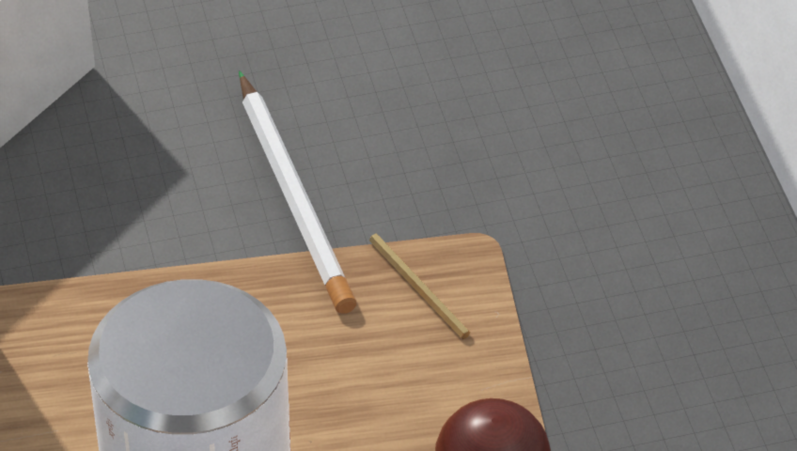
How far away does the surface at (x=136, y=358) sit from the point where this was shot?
876 millimeters
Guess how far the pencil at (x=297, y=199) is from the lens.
1079 millimeters
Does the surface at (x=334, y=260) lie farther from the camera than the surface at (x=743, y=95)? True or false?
false
